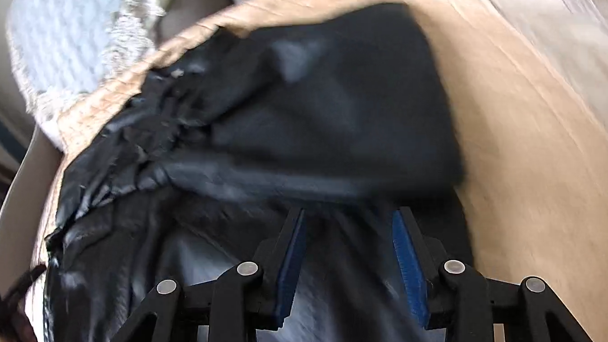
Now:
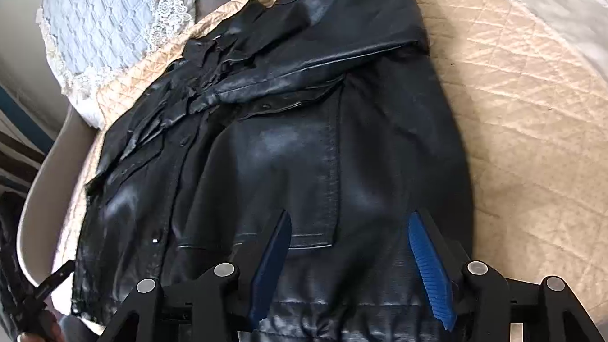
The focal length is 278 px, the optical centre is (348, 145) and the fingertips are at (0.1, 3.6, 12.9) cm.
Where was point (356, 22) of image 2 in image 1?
[352, 106]
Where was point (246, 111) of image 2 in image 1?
[203, 209]
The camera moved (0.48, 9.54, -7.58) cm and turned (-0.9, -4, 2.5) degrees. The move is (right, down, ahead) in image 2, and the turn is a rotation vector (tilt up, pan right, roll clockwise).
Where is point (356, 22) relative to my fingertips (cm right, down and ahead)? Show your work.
Match in image 1: (352, 106)
Lens distortion: too large to triangulate
Depth ≈ 27.4 cm
Right of the camera ≈ 0.9 cm
Down from the camera ≈ -13.0 cm
From the fingertips = (right, down, depth) − fingertips = (0.9, -13.0, 27.4) − (0.1, 3.6, 12.9) = (0.8, -16.6, 14.5) cm
If I closed now, would that point be between the fingertips? no
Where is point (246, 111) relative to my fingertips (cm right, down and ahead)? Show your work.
Match in image 1: (203, 209)
Lens distortion: too large to triangulate
Depth ≈ 27.4 cm
Right of the camera ≈ -10.6 cm
Down from the camera ≈ -3.6 cm
From the fingertips = (right, down, depth) − fingertips = (-10.6, -3.6, 27.4) − (0.1, 3.6, 12.9) = (-10.7, -7.2, 14.5) cm
If I closed now, would that point be between the fingertips? no
